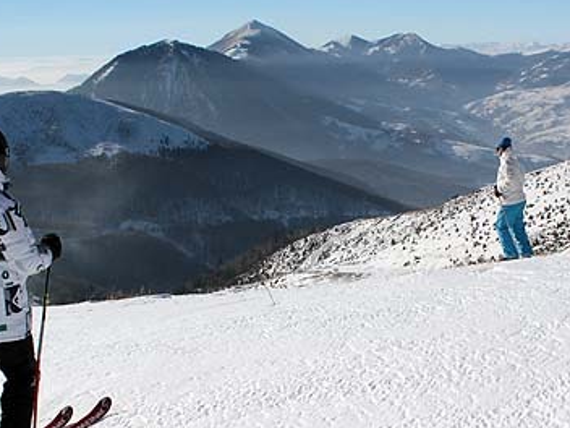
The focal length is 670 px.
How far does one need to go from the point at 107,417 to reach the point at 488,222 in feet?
111

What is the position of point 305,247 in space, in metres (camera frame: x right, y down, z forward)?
(1.73, 2.71, 53.02)

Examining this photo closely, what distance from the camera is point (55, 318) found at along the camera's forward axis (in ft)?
37.0

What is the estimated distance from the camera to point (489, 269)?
8916mm

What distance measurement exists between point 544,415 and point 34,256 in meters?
3.37

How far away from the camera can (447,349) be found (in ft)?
17.6

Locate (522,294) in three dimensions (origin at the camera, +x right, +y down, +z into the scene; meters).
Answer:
(2.52, 0.85, 6.84)

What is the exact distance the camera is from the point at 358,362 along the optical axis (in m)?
5.40

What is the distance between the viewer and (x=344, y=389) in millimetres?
4829

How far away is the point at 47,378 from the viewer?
6649 mm

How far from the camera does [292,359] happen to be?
5814mm

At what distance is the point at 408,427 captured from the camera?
13.2 ft

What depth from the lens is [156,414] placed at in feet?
16.5

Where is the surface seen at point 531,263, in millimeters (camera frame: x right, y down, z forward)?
(3366, 676, 8785)
